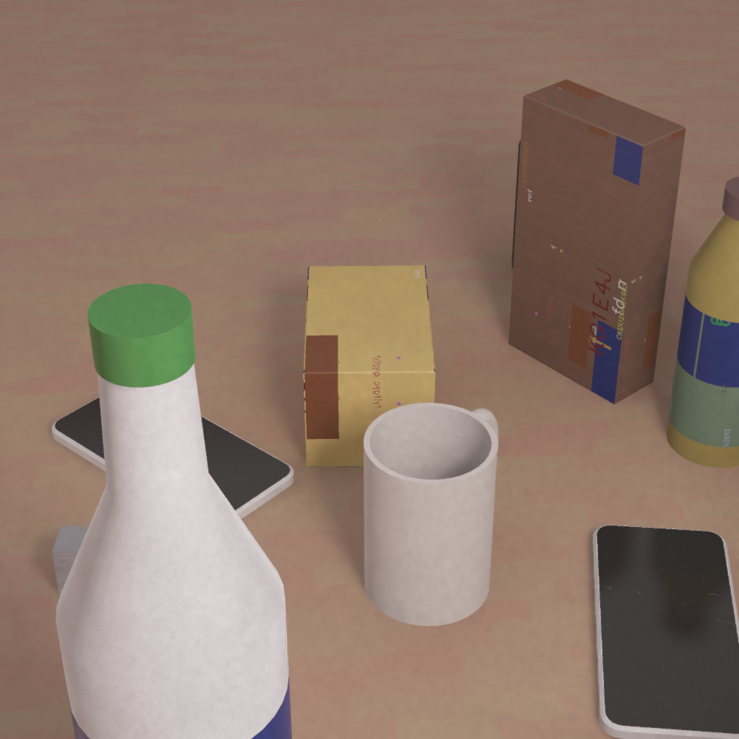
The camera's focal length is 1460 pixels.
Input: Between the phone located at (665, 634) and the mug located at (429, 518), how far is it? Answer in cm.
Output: The straight-line distance between the mug located at (429, 518) and the phone located at (665, 634) is 13.4cm.
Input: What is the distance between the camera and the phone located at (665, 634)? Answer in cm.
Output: From the lens, the phone located at (665, 634) is about 72.5cm away.
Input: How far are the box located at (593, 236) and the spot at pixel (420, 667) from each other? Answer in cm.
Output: From the box located at (593, 236) to the spot at pixel (420, 667) it is 28.5cm.
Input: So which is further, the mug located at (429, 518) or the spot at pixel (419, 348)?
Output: Between the mug located at (429, 518) and the spot at pixel (419, 348), the more distant from the lens is the spot at pixel (419, 348).
